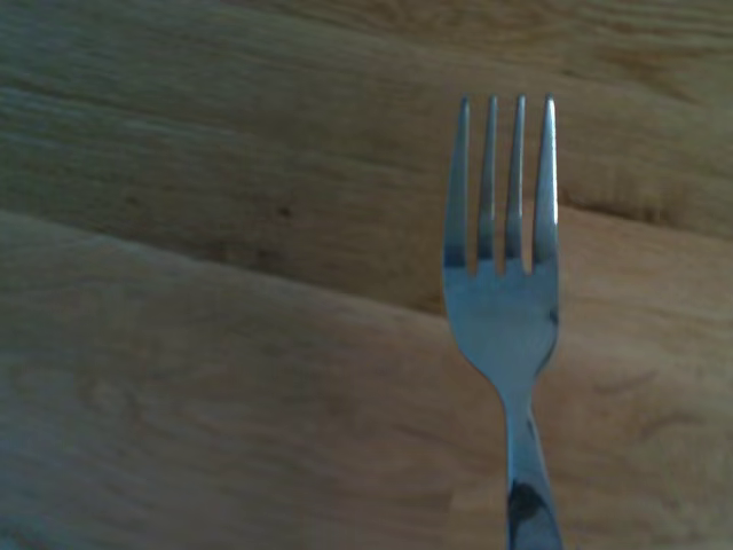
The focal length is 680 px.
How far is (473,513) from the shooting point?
0.730 ft

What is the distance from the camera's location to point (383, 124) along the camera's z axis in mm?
250

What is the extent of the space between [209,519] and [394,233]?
0.114 meters

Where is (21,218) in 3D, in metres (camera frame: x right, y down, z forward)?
(-0.127, -0.022, 0.247)

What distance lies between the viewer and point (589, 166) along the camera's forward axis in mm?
246

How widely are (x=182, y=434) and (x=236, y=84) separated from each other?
127 millimetres

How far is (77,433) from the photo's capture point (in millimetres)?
232

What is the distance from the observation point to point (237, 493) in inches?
8.90

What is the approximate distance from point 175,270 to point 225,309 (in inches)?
0.89

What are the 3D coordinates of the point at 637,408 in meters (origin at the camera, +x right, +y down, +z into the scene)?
(0.086, 0.043, 0.227)

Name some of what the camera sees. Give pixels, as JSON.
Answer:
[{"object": "fork", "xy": [504, 297]}]

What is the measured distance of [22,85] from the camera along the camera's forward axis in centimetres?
25.8

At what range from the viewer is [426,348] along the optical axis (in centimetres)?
23.4

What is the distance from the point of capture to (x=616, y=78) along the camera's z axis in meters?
0.252

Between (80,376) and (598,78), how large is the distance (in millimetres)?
211
